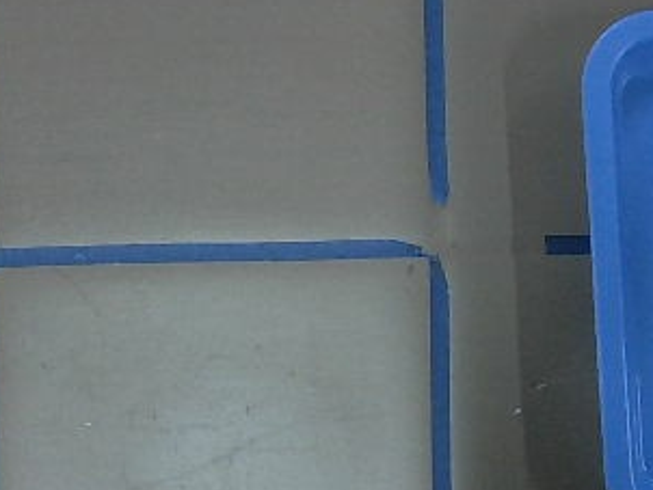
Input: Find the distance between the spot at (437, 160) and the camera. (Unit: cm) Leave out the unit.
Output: 52.5
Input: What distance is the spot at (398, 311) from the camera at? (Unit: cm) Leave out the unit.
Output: 52.6
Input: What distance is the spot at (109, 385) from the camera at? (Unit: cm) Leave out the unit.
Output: 54.0
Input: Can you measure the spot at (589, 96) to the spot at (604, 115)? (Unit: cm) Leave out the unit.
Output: 1.2
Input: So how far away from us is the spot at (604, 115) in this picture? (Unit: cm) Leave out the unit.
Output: 48.6
